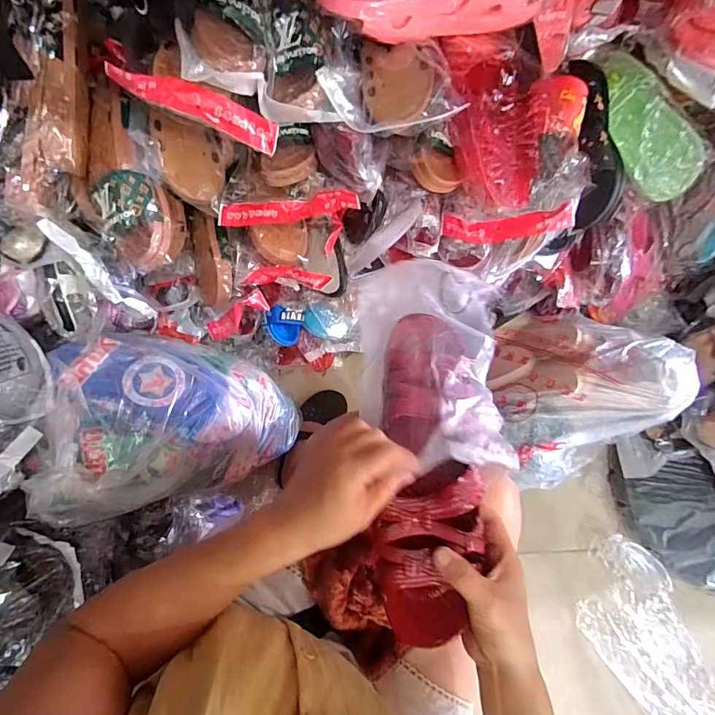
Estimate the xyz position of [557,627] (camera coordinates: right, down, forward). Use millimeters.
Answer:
(410, 565, 898)

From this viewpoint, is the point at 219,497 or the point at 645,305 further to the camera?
the point at 645,305

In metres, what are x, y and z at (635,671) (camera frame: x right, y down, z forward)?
(0.547, 0.631, 0.874)

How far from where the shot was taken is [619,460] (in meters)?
0.954

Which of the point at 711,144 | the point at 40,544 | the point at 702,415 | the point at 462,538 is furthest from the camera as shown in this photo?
the point at 702,415

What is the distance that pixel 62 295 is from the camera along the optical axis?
55.9 cm

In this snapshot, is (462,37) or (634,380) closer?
(462,37)

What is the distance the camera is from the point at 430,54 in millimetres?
571

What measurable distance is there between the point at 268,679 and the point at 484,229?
61.0 cm

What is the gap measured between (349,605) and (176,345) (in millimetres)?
515

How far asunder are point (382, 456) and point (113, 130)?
21.20 inches

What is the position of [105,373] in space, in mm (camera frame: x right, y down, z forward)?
(-386, 25, 596)

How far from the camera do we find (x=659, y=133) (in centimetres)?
79.0

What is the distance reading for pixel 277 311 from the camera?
801mm

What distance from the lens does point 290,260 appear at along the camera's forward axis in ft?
2.047

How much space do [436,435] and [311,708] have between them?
0.703 ft

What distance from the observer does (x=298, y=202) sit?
1.891 feet

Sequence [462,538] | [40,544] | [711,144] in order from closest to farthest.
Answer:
[462,538] < [40,544] < [711,144]

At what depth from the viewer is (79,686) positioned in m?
0.232

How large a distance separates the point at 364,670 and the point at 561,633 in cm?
66.2

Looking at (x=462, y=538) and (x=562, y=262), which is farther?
(x=562, y=262)

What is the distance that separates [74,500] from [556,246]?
849 mm

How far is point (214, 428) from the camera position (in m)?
0.615
